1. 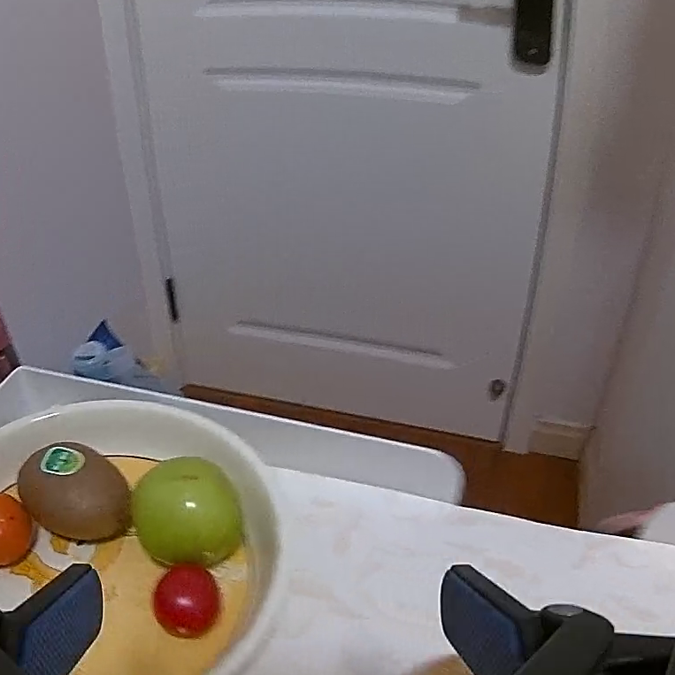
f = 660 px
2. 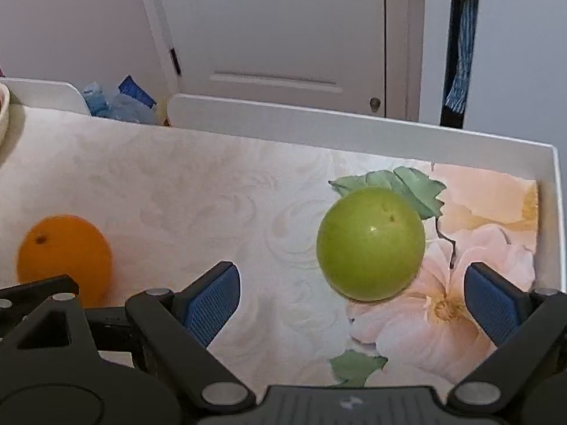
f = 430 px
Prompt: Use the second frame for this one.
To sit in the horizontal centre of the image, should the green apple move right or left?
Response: Left.

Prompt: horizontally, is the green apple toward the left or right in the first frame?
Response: Left.

